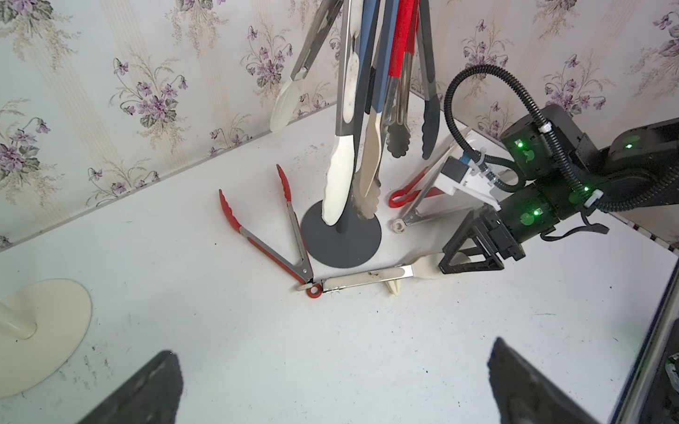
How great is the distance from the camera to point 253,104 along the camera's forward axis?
0.672 metres

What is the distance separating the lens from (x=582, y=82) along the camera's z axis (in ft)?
2.082

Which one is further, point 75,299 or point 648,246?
point 648,246

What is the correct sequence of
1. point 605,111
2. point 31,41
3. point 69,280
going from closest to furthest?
point 31,41 < point 69,280 < point 605,111

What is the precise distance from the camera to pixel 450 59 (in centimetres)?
82.0

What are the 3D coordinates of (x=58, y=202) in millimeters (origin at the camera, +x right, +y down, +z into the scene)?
(-472, -16, 523)

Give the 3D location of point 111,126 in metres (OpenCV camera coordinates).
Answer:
(-0.381, -0.135, 0.513)

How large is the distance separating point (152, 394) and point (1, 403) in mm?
472

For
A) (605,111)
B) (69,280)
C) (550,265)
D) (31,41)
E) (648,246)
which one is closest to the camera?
(31,41)

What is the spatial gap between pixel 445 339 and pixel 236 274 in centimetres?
31.7

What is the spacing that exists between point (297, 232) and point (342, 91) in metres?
0.303

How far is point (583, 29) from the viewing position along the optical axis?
0.594 m

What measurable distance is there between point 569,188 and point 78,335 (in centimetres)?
60.9

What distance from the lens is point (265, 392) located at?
1.315 feet

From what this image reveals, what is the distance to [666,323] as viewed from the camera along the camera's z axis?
19.64 inches

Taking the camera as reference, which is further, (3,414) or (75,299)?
(75,299)

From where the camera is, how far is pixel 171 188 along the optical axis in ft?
1.901

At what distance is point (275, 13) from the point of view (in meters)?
0.590

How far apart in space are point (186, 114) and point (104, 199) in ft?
0.673

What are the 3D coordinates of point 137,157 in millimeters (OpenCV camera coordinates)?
(-372, -95, 570)

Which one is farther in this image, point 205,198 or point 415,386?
point 205,198

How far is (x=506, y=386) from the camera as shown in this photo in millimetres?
91

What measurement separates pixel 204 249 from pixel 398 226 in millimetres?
329
